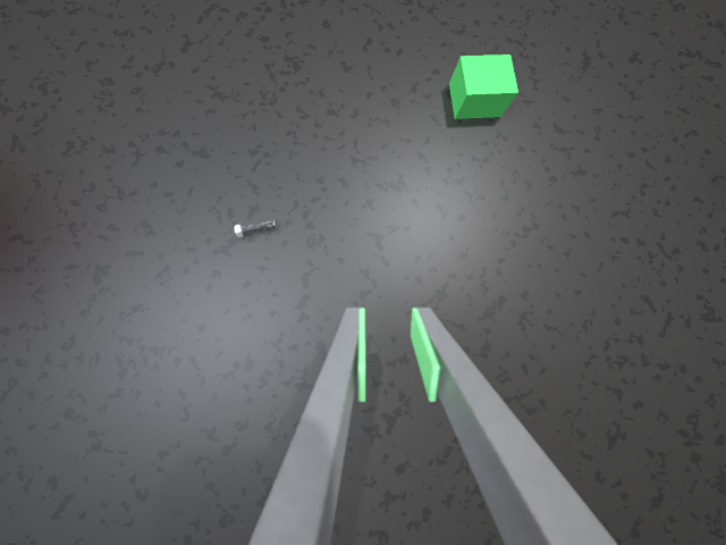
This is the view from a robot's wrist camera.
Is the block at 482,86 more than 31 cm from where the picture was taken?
no
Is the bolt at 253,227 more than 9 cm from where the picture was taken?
yes
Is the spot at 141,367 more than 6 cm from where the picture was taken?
yes
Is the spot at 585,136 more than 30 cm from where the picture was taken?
no
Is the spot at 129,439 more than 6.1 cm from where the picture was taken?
yes
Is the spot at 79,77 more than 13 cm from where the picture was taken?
yes
